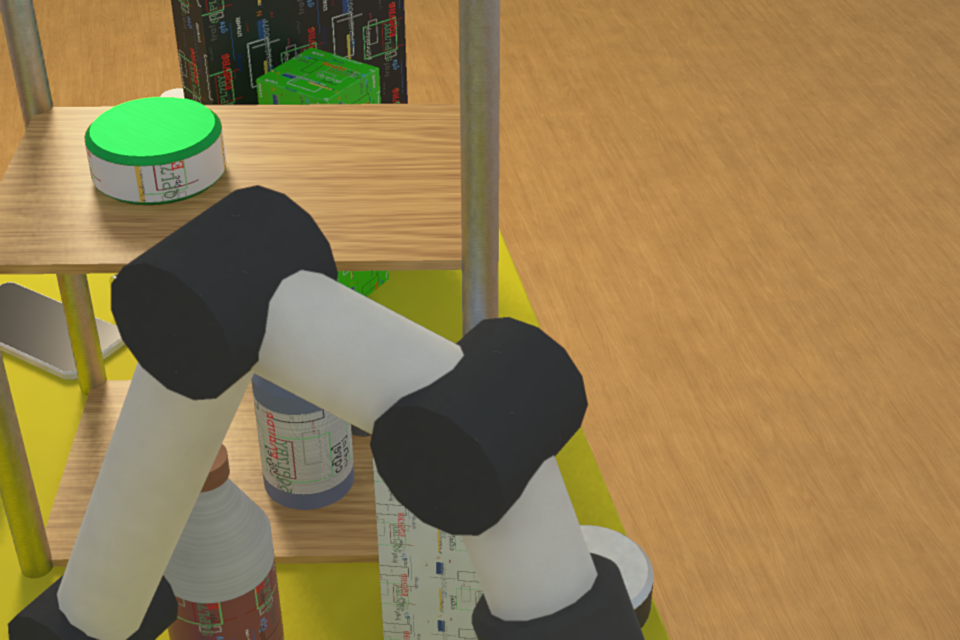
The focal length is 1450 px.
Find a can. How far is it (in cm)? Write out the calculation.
Position in the image: (155, 150)
Edge pixels: (88, 159), (223, 142)
Span in pixels = √((223 - 88)² + (159 - 142)²) = 136 px
Actual span ≈ 8.2 cm
Depth = focal length · actual span / span in pixels = 1450 · 8.2 / 136 = 87.4 cm
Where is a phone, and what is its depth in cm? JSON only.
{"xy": [44, 331], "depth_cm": 119.2}
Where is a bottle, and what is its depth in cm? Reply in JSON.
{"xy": [225, 566], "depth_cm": 79.4}
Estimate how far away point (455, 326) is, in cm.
121.0
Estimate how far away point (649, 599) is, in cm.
93.1
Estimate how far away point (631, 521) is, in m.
1.988
